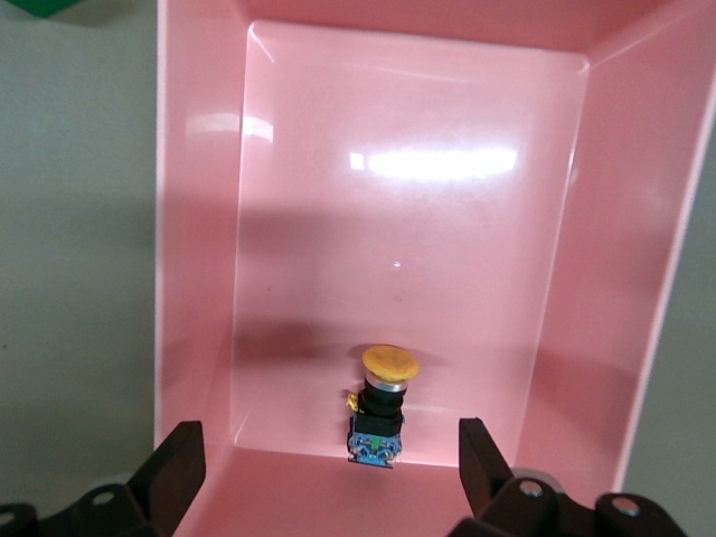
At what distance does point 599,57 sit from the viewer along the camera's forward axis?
261mm

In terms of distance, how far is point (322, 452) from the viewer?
327 millimetres

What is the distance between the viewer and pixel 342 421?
1.057 ft

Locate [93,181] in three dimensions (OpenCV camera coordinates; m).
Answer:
(-0.179, -0.059, 0.287)

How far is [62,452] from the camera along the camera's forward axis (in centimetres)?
32.5

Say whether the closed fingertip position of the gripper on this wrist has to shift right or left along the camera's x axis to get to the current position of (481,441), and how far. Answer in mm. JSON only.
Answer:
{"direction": "right", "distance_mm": 48}

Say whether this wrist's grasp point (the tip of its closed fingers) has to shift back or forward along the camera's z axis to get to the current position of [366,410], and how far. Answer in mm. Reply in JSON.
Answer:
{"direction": "forward", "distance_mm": 129}

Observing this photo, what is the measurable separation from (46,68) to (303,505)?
0.33 meters

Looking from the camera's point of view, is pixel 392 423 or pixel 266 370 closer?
pixel 392 423

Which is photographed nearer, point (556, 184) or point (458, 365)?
point (556, 184)

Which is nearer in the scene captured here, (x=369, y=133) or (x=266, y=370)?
(x=369, y=133)

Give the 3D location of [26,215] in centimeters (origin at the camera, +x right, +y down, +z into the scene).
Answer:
(-22.7, -3.7, 29.1)

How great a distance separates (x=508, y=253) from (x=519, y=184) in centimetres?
4.7

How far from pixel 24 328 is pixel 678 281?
18.33 inches

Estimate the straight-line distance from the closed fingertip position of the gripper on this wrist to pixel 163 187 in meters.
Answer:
0.13

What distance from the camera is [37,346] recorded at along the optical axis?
1.014 ft

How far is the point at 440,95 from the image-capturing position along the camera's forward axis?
0.28m

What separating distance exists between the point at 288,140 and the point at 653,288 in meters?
0.22

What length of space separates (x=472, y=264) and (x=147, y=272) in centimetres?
22.5

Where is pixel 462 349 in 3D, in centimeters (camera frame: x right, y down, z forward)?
(7.3, 5.7, 31.0)

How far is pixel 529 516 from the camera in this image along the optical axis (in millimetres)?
95

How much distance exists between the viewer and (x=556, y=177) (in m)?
0.28

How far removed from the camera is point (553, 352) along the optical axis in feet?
0.95

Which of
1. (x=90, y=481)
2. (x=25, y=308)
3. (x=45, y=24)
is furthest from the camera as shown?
(x=90, y=481)

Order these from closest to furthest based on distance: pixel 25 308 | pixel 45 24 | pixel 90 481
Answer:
1. pixel 45 24
2. pixel 25 308
3. pixel 90 481

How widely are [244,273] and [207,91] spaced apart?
0.396 feet

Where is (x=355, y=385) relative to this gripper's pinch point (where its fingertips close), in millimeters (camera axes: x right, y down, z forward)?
(7, 24, 152)
